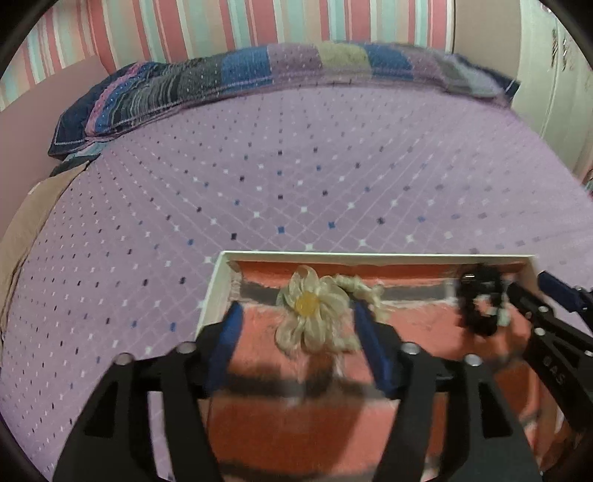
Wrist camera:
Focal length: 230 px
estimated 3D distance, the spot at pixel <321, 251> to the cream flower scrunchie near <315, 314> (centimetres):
7.4
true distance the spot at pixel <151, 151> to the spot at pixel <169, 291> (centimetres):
41.1
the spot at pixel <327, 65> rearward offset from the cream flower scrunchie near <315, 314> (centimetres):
40.1
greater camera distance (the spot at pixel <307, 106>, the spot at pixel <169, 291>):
spot at pixel <307, 106>
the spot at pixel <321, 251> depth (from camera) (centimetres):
21.6
